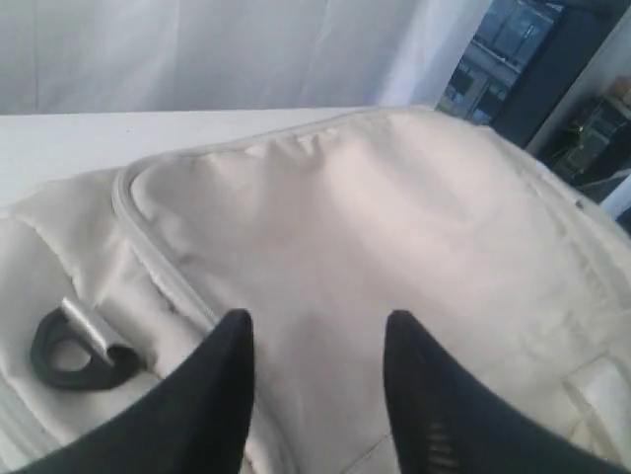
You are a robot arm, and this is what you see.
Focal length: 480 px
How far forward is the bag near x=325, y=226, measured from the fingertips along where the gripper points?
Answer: Something like 0.232 meters.
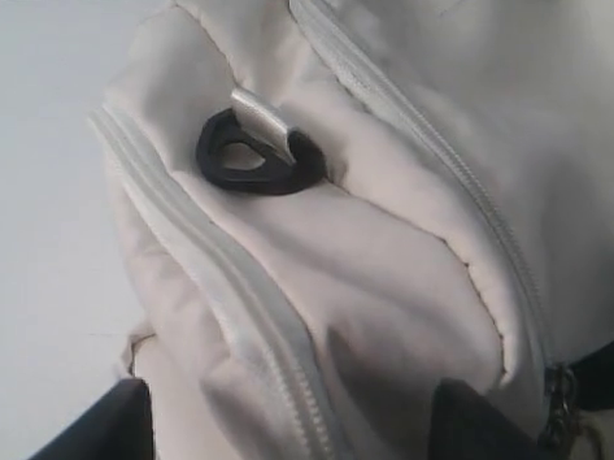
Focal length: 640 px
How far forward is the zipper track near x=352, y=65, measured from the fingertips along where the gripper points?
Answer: Something like 0.118 meters.
